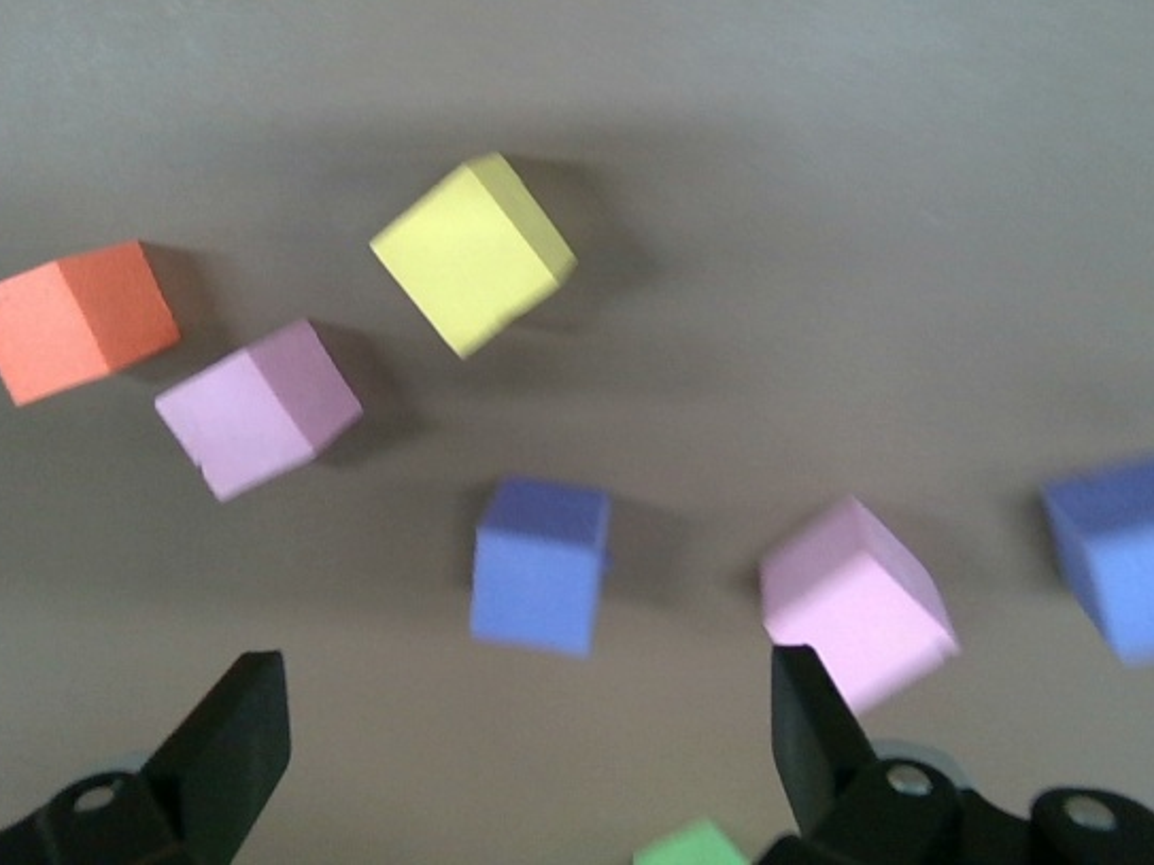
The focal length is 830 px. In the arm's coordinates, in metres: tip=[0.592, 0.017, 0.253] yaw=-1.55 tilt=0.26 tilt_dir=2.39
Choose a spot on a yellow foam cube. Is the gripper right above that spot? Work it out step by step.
Yellow foam cube: pixel (474, 253)
Spot straight below the gripper: (654, 323)
Gap right in the picture: about -0.071 m
Gap up in the picture: about 0.044 m
Picture right, in the arm's axes = (cos(yaw), sin(yaw)) = (cos(-1.55), sin(-1.55)) = (0.021, -1.000)
Picture up, in the arm's axes = (-sin(yaw), cos(yaw)) = (1.000, 0.021)
Move = gap right * picture right + gap up * picture up = -0.071 * (0.021, -1.000) + 0.044 * (1.000, 0.021) = (0.043, 0.072) m
Goal = tip + move = (0.592, 0.017) + (0.043, 0.072) = (0.635, 0.089) m
Distance to move = sqrt(0.043^2 + 0.072^2) = 0.084 m
Lined up (within 0.02 m)? 0.084 >= 0.02, so no
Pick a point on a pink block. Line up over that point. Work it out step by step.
Pink block: pixel (846, 594)
Spot straight below the gripper: (654, 323)
Gap right in the picture: about 0.096 m
Gap up in the picture: about -0.110 m
Picture right, in the arm's axes = (cos(yaw), sin(yaw)) = (cos(-1.55), sin(-1.55)) = (0.021, -1.000)
Picture up, in the arm's axes = (-sin(yaw), cos(yaw)) = (1.000, 0.021)
Move = gap right * picture right + gap up * picture up = 0.096 * (0.021, -1.000) + (-0.110) * (1.000, 0.021) = (-0.108, -0.098) m
Goal = tip + move = (0.592, 0.017) + (-0.108, -0.098) = (0.484, -0.081) m
Distance to move = sqrt((-0.108)^2 + (-0.098)^2) = 0.146 m
Lined up already (within 0.02 m)? 0.146 >= 0.02, so no
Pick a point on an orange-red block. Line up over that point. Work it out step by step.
Orange-red block: pixel (73, 321)
Spot straight below the gripper: (654, 323)
Gap right in the picture: about -0.276 m
Gap up in the picture: about 0.008 m
Picture right, in the arm's axes = (cos(yaw), sin(yaw)) = (cos(-1.55), sin(-1.55)) = (0.021, -1.000)
Picture up, in the arm's axes = (-sin(yaw), cos(yaw)) = (1.000, 0.021)
Move = gap right * picture right + gap up * picture up = -0.276 * (0.021, -1.000) + 0.008 * (1.000, 0.021) = (0.002, 0.276) m
Goal = tip + move = (0.592, 0.017) + (0.002, 0.276) = (0.594, 0.293) m
Distance to move = sqrt(0.002^2 + 0.276^2) = 0.276 m
Lined up already (within 0.02 m)? 0.276 >= 0.02, so no
